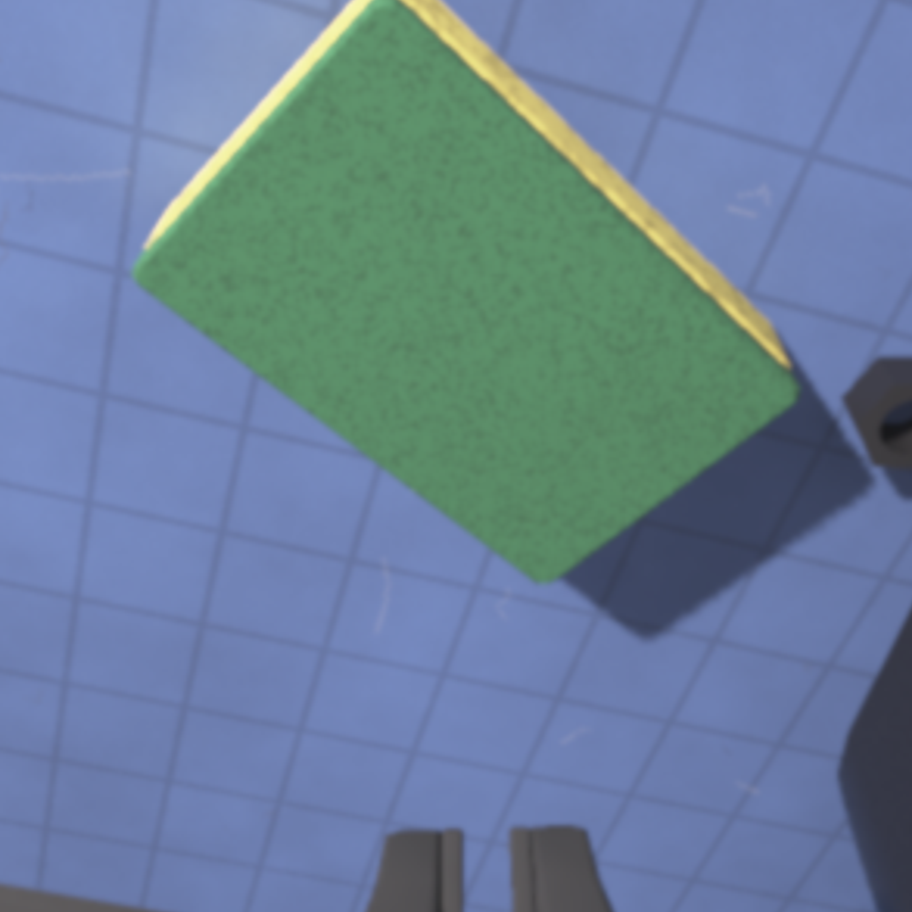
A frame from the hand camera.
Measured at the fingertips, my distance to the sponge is 83 mm.
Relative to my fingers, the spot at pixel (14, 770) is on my left.
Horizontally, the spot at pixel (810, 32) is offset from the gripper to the right.
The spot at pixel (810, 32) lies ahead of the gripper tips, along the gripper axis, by 101 mm.
